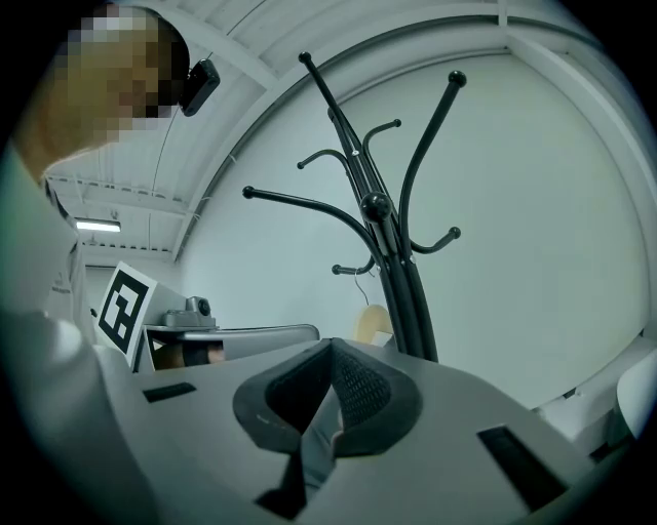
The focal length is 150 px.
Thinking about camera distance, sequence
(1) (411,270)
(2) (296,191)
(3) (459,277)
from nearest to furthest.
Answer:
1. (1) (411,270)
2. (3) (459,277)
3. (2) (296,191)

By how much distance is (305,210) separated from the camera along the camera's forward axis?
64.9 cm

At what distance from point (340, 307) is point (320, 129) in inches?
33.19

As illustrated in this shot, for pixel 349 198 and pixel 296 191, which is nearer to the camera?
pixel 349 198

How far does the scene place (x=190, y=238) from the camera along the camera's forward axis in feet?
6.221

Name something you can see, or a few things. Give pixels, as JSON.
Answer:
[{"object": "hanger", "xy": [371, 322]}]

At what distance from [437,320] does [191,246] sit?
2774 millimetres

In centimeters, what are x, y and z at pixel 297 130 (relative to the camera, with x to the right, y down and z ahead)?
(-19.1, -77.2, 74.1)

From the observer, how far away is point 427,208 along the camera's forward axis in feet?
1.704

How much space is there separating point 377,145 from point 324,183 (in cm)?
36.0

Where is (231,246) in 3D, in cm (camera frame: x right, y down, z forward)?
(-71.0, -11.1, 101.1)

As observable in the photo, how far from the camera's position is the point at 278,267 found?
0.713m

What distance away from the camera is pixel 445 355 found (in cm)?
44.0

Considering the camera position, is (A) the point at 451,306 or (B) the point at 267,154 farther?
(B) the point at 267,154

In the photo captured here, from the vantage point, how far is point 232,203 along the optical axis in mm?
1075

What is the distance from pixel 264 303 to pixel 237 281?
0.327 meters

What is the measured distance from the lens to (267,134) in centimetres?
91.7

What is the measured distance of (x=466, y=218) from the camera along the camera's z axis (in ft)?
1.451
